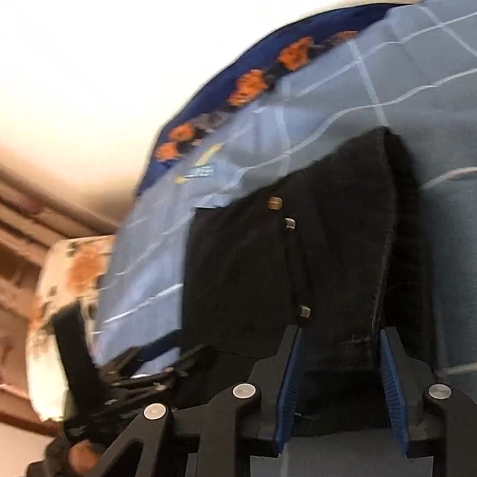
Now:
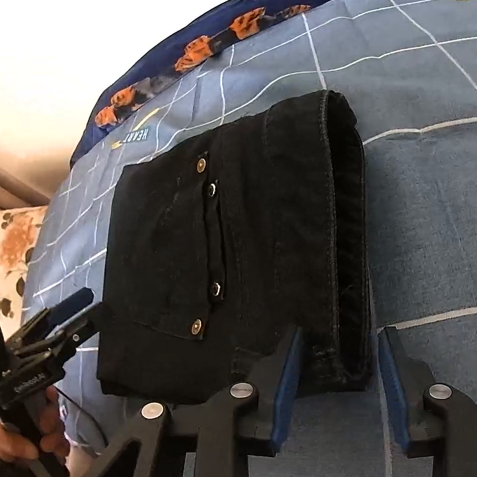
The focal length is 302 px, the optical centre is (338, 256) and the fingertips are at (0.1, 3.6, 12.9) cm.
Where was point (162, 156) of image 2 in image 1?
[235, 201]
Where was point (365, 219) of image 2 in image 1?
[433, 264]
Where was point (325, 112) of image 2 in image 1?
[384, 154]
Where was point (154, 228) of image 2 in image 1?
[231, 263]
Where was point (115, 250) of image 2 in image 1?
[192, 284]
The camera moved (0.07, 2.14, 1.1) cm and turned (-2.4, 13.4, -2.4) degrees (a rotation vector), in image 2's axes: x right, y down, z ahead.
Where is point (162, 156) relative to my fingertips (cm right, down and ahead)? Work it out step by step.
Same point in image 1: (235, 201)
Lens distortion: too large to triangulate
Depth ≈ 22.5 cm
Right of the camera ≈ -15.8 cm
Down from the camera ≈ -9.0 cm
From the fingertips = (right, down, depth) - fingertips = (-15.8, -9.0, 22.5) - (0.1, 3.6, 12.9) = (-15.9, -12.6, 9.6) cm
Between the fingers? no
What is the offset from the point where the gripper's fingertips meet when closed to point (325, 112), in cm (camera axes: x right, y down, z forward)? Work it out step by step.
Same point in image 1: (384, 154)
Lens distortion: too large to triangulate
Depth ≈ 17.2 cm
Right of the camera ≈ -0.8 cm
Down from the camera ≈ -9.0 cm
From the fingertips = (right, down, depth) - fingertips = (-0.8, -9.0, 17.2) - (0.1, 3.6, 12.9) = (-0.9, -12.6, 4.3) cm
Between the fingers? no
